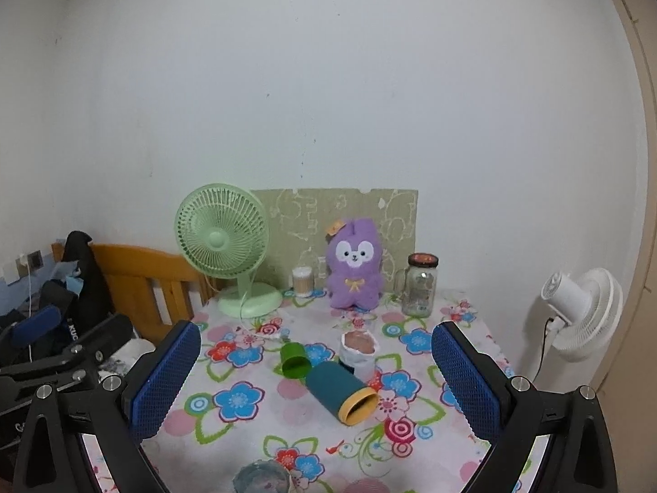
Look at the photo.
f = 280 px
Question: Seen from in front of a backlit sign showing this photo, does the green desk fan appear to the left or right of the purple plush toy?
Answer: left

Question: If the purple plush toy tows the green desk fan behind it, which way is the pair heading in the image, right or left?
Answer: right

